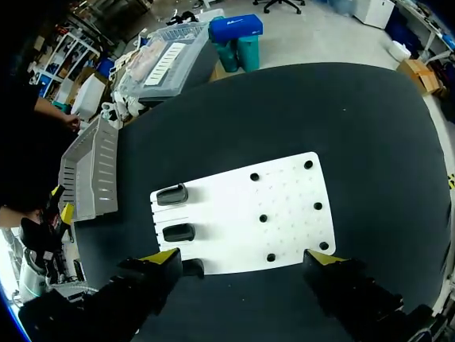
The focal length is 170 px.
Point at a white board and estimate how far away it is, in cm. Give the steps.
Location: (225, 205)
Edge pixels: (231, 171), (254, 269)
Apparent size = √((254 − 231)² + (269 − 171)²) = 101 px
Real size ≈ 15.6 cm
Distance from the camera = focal length × real size / apparent size = 170 × 15.6 / 101 = 26.3 cm
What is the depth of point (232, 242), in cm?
24.6
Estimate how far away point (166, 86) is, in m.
0.391
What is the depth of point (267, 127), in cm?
25.4
